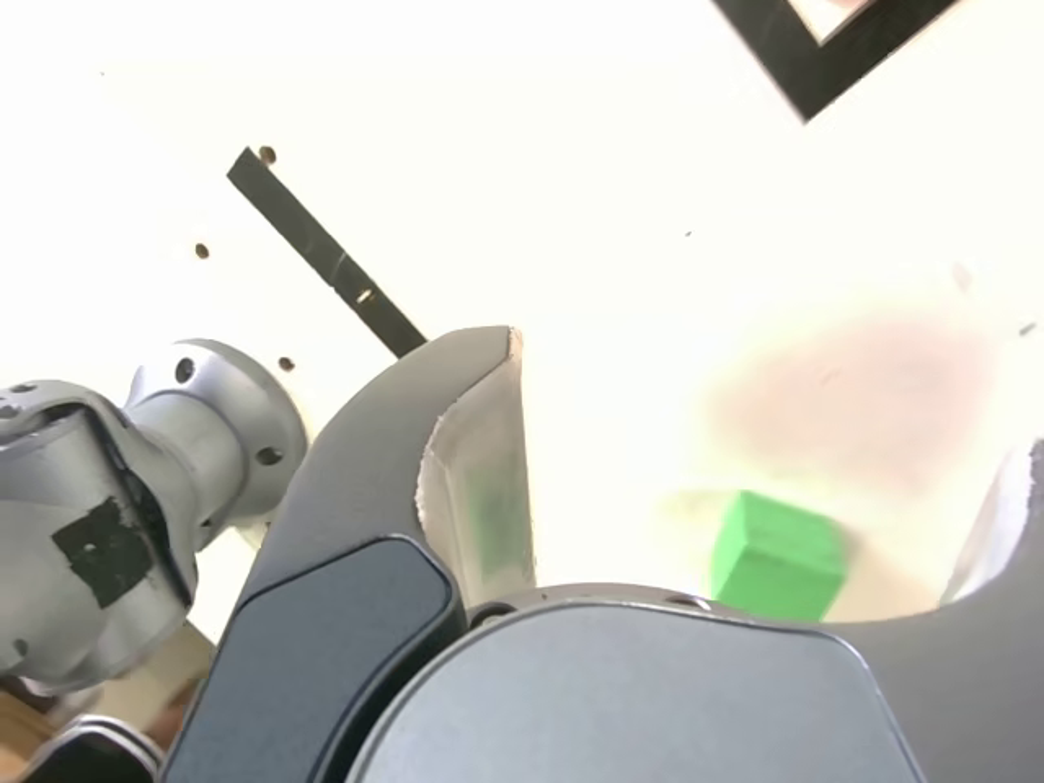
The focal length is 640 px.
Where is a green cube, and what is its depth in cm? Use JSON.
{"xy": [777, 561], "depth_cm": 25.0}
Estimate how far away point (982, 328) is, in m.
0.23
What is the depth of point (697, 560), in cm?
30.4
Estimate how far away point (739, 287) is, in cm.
24.6
